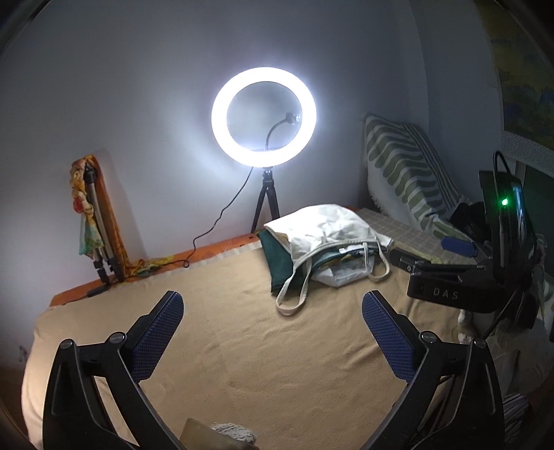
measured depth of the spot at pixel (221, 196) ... 586 mm
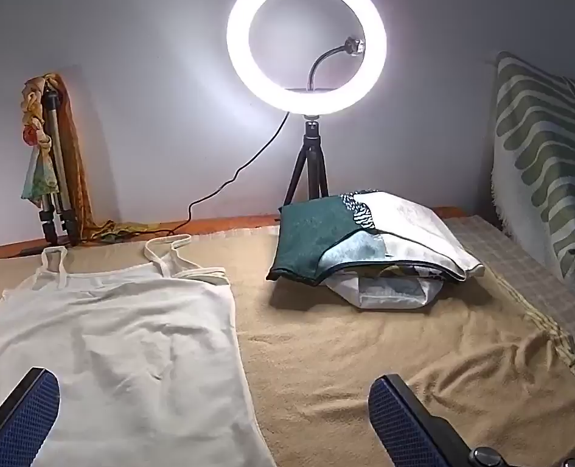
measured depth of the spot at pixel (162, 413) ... 309 mm
